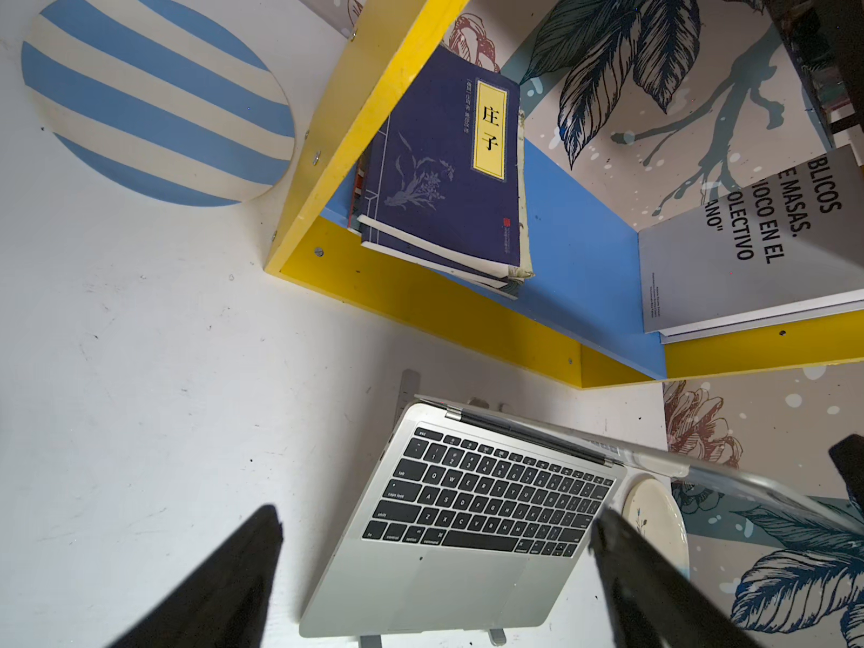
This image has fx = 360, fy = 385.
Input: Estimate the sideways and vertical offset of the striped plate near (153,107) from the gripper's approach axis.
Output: left by 0.262 m; up by 0.097 m
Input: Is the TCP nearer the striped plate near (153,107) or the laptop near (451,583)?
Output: laptop
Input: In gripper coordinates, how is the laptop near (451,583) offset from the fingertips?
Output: right by 0.010 m; down by 0.287 m; forward by 0.143 m
